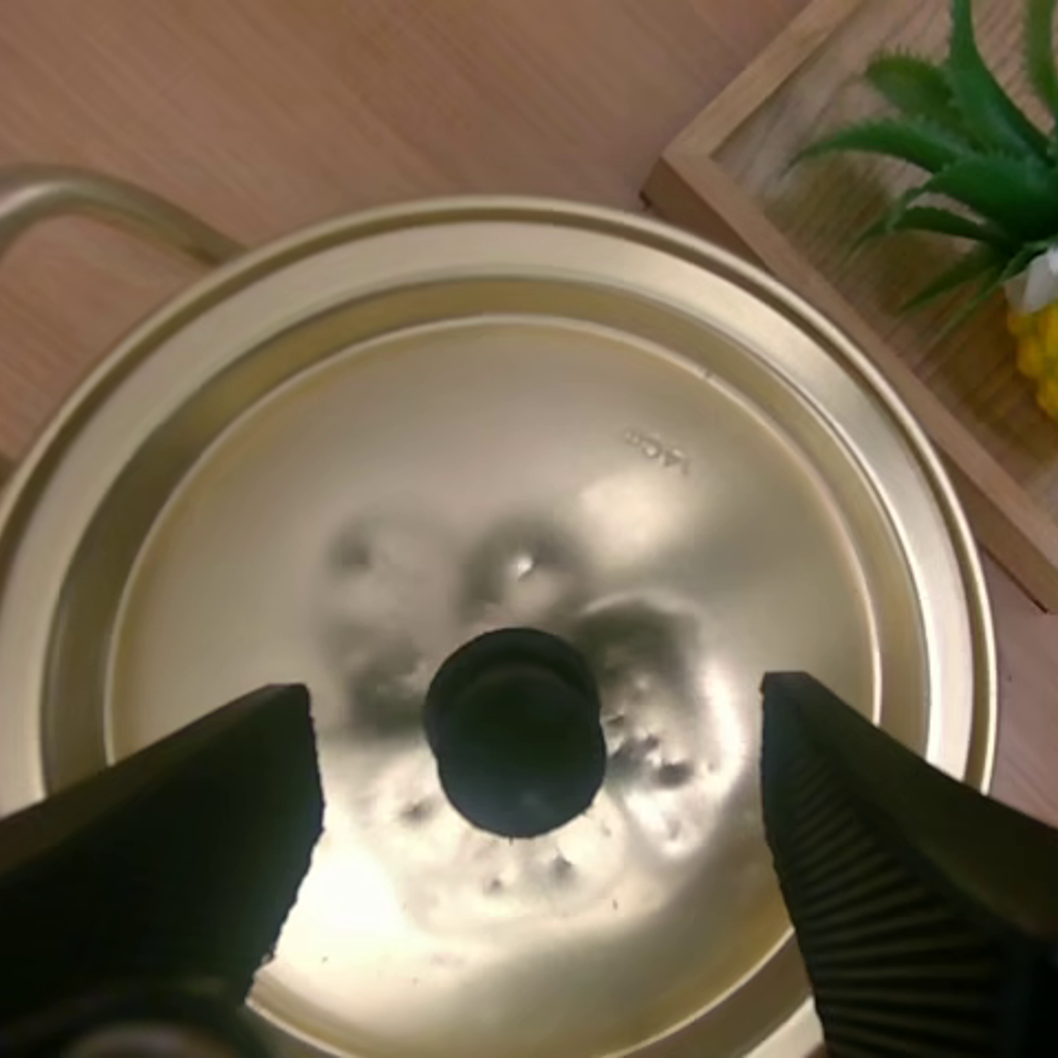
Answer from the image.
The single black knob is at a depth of 11.8 centimetres.
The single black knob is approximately 2.4 centimetres in width.
